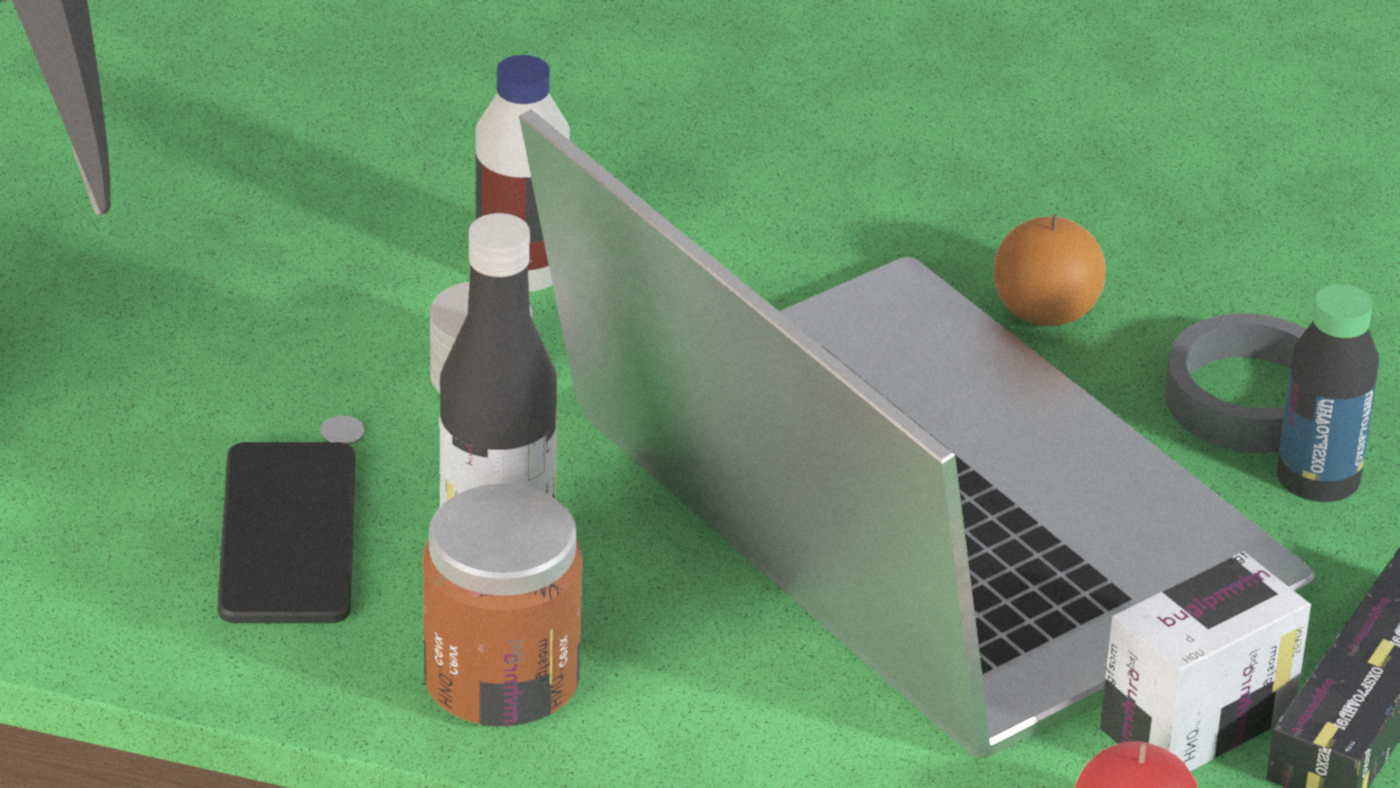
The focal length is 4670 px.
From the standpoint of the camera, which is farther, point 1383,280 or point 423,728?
point 1383,280

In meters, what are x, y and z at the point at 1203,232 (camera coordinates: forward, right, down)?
(2.734, 0.295, -0.094)

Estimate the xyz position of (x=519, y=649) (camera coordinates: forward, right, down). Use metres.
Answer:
(2.342, -0.090, 0.128)

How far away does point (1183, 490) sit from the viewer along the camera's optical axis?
8.294ft

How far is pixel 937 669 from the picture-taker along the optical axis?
235.1cm

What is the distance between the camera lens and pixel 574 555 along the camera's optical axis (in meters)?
2.346

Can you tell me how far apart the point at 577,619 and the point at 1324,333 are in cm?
43.8

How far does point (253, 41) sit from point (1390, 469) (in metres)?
0.759

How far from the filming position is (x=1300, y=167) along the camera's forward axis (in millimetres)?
2788

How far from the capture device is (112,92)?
9.222ft

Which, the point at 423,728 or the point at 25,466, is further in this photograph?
the point at 25,466

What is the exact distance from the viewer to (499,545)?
2.332 meters

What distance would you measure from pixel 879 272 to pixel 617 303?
0.268 metres

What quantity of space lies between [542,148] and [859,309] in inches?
11.49

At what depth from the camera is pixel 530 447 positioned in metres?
2.380

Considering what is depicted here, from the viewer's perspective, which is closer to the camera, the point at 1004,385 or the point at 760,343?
the point at 760,343

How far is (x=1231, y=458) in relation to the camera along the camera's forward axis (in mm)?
2570
